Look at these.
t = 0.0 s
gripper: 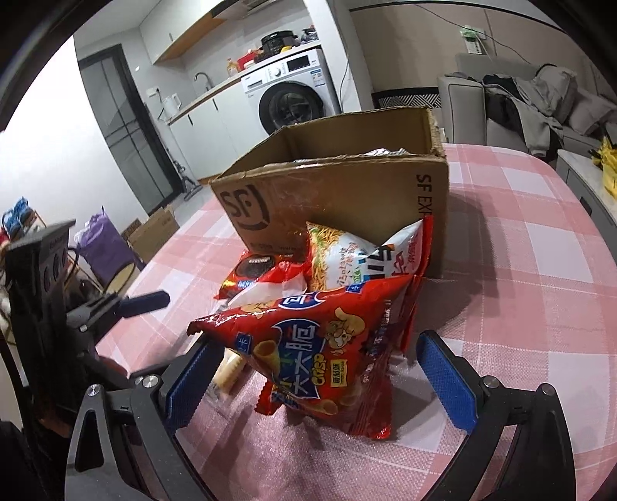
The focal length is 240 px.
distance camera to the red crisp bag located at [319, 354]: 10.1 cm
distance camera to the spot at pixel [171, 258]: 38.9 cm
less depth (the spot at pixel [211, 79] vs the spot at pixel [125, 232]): the spot at pixel [125, 232]
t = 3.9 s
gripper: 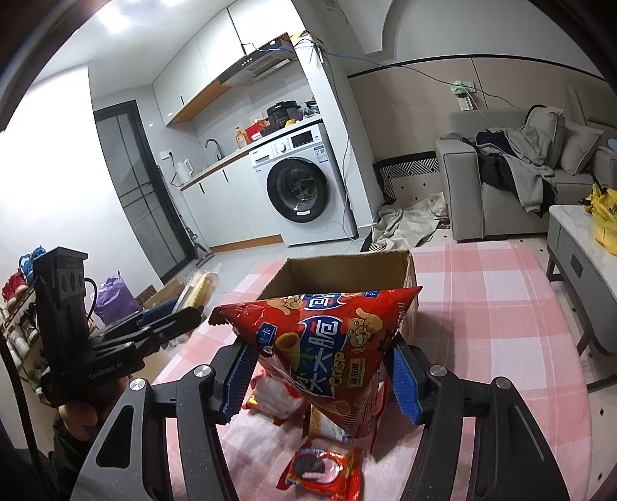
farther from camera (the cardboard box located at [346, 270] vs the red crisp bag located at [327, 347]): the cardboard box
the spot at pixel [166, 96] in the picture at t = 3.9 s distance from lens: 214.2 cm
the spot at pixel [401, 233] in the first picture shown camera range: 15.5 cm
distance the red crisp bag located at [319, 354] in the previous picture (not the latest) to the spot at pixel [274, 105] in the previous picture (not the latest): 233.6 cm
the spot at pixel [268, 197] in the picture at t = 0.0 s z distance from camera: 20.6 cm
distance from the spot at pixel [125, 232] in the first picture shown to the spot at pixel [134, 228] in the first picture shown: 10.8 cm
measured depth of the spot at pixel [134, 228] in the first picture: 144.3 cm
